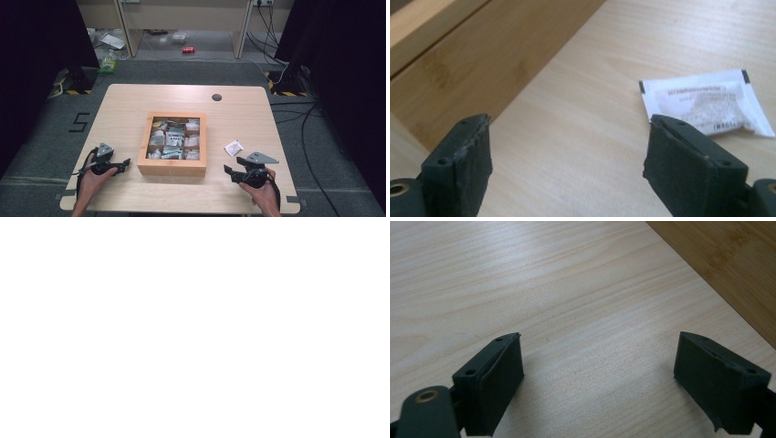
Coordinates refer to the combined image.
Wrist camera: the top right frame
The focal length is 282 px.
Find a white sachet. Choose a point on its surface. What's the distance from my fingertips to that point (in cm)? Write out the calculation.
Where the fingertips would meet: at (565, 130), depth ≈ 11.2 cm
White sachet: at (705, 102), depth ≈ 17.1 cm
Ahead = object depth - fingertip depth = 17.1 - 11.2 = 5.9 cm
Right of the fingertips ≈ 9.0 cm
Down from the fingertips ≈ -1.3 cm
Distance = √(ahead² + right² + down²) = √(5.9² + 9.0² + (-1.3)²) = 10.8 cm
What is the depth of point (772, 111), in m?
0.169
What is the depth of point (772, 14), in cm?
21.9
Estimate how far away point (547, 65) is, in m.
0.228
